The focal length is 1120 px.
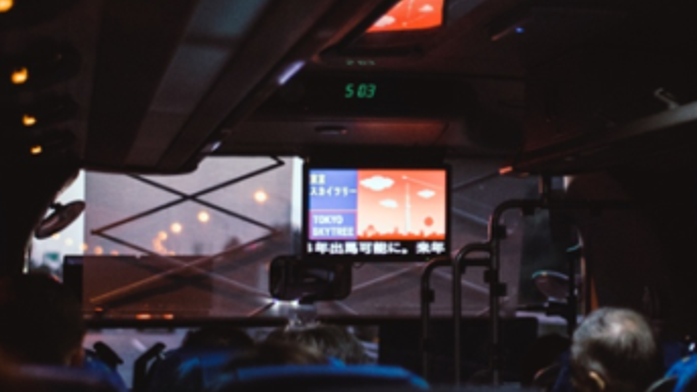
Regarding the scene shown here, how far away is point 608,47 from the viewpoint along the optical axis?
25.6 ft

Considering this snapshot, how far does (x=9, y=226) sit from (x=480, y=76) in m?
4.21

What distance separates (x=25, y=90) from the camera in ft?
18.7

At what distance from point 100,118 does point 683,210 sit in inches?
157

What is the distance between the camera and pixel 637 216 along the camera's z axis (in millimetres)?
8320

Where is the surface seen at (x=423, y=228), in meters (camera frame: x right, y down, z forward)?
(0.67, 0.29, 10.03)

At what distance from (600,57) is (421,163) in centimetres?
263

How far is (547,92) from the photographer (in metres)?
8.40

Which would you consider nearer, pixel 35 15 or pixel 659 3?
pixel 35 15

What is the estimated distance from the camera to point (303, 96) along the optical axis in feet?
30.3

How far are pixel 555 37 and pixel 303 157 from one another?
3.10 meters

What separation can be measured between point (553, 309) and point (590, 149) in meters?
2.29

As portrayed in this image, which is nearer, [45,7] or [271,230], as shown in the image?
[45,7]

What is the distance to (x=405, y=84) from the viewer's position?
9.39m

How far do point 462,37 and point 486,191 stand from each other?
25.0 feet

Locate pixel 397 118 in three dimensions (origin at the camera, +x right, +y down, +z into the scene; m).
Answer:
(0.41, -0.64, 9.34)

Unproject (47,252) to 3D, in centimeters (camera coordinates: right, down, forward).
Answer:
(-468, 89, 1754)

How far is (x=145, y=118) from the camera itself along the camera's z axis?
730 centimetres

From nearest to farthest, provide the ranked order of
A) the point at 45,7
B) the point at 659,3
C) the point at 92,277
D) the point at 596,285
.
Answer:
the point at 45,7
the point at 659,3
the point at 596,285
the point at 92,277

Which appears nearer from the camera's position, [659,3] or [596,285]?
[659,3]

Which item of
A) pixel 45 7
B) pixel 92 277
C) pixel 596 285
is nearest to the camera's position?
pixel 45 7

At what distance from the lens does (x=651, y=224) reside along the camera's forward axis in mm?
7951

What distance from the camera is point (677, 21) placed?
731cm
